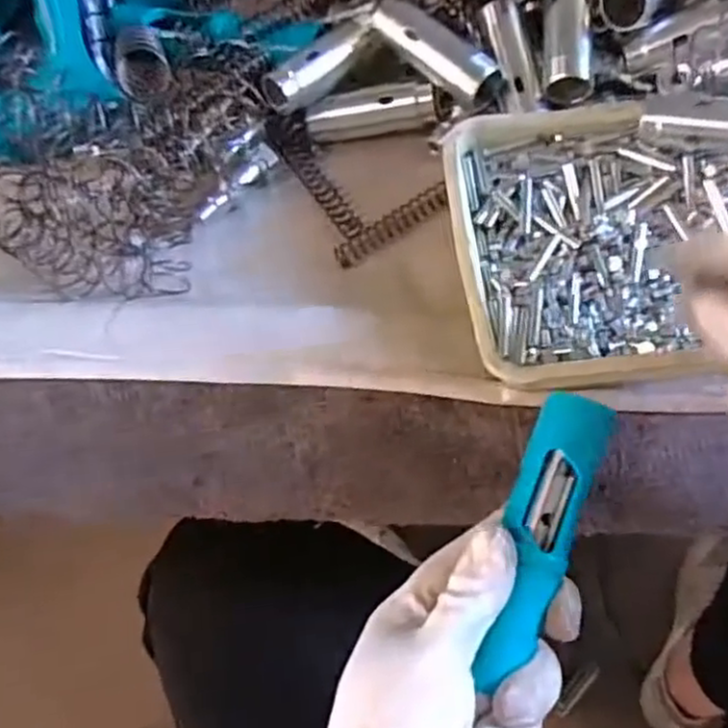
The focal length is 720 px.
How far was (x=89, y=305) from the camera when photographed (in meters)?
0.35

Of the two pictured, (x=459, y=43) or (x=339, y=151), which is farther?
(x=339, y=151)

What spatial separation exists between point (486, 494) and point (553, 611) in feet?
0.22

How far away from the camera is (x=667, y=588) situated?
81.2 centimetres

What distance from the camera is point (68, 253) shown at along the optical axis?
1.201ft

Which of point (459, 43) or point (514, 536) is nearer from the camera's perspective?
point (514, 536)

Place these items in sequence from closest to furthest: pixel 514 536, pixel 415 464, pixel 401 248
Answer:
pixel 514 536, pixel 415 464, pixel 401 248

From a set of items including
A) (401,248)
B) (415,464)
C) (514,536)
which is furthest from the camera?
(401,248)

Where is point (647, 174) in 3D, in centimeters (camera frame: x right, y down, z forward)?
(13.4, -8.8, 33.2)

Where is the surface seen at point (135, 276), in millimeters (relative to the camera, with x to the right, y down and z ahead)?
(-110, -42, 362)

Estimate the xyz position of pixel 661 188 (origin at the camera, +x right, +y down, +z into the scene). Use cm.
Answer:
(14.0, -8.1, 32.9)

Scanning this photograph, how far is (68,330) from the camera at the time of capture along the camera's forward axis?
0.35 meters

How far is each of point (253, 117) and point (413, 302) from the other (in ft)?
0.44

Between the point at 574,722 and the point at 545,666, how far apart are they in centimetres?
57.2

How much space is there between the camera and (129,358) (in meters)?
0.34

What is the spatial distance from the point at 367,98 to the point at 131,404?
193 mm

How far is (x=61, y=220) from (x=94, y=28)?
0.10 m

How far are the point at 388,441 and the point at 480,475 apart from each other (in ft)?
0.15

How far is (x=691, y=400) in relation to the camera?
317 mm

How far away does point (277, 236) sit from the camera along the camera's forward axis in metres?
0.38

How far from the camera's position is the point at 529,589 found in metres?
0.27

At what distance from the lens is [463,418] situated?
328 millimetres

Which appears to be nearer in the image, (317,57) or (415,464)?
(415,464)
